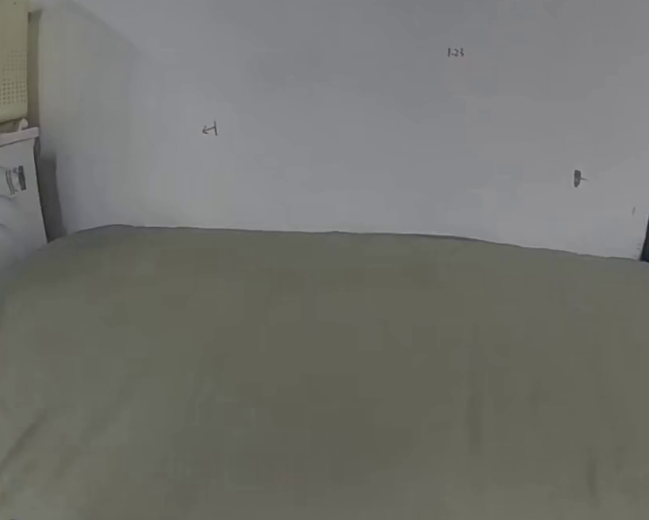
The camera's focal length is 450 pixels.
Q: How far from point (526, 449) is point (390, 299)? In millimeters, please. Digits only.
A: 368
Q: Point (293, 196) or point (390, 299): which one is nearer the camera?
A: point (390, 299)
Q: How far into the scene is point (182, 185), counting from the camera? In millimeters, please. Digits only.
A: 1309
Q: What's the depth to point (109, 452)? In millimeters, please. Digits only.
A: 392
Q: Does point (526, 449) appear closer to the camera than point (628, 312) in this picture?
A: yes
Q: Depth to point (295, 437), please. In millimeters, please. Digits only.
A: 402
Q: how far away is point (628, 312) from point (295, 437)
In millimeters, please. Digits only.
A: 595
